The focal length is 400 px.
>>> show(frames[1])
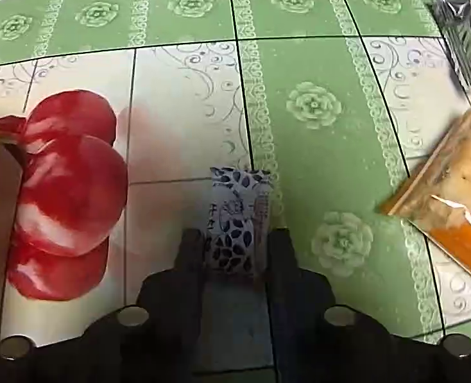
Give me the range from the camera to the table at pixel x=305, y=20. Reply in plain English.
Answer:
The photo places the table at pixel x=305, y=20 at a depth of 17.8 cm.
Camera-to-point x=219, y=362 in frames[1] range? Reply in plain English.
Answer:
In camera coordinates, point x=219, y=362 in frames[1] has a depth of 11.6 cm.
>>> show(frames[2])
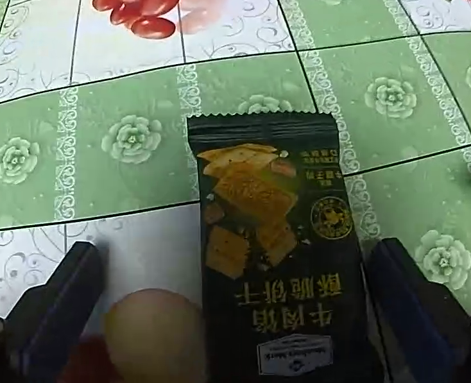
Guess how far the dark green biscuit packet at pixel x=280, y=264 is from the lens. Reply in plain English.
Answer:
The dark green biscuit packet at pixel x=280, y=264 has a depth from the camera of 10.9 cm.
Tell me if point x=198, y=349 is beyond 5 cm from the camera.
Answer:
yes
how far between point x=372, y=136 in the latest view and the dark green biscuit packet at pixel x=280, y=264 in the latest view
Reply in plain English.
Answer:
The direct distance between point x=372, y=136 in the latest view and the dark green biscuit packet at pixel x=280, y=264 in the latest view works out to 6.2 cm.
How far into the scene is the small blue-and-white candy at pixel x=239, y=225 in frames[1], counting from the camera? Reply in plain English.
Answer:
In camera coordinates, the small blue-and-white candy at pixel x=239, y=225 in frames[1] has a depth of 12.9 cm.
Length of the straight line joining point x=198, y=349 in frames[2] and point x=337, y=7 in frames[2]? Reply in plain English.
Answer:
The real-world distance between point x=198, y=349 in frames[2] and point x=337, y=7 in frames[2] is approximately 15.3 cm.
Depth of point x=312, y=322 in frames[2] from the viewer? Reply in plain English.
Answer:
Looking through the camera, point x=312, y=322 in frames[2] is about 10.3 cm away.
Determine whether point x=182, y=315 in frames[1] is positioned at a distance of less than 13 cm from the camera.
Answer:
yes
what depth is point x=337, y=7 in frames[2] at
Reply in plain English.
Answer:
In camera coordinates, point x=337, y=7 in frames[2] has a depth of 16.4 cm.
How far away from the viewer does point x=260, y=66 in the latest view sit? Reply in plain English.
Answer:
The camera depth at point x=260, y=66 in the latest view is 15.0 cm.
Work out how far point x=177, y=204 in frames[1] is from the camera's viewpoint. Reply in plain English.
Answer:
The depth of point x=177, y=204 in frames[1] is 13.8 cm.
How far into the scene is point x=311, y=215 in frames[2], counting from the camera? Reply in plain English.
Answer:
Looking through the camera, point x=311, y=215 in frames[2] is about 11.6 cm away.
